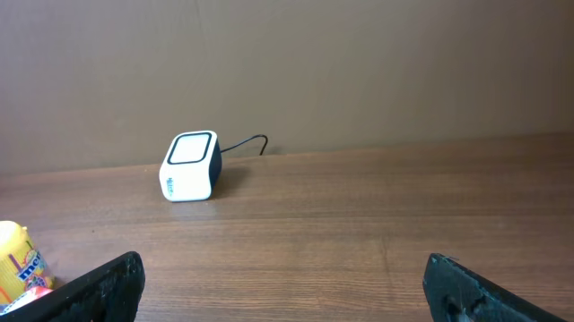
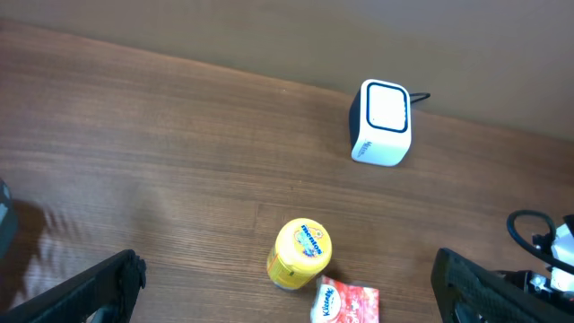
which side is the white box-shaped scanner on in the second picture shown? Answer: Right.
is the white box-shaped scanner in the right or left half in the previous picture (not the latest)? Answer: Left.
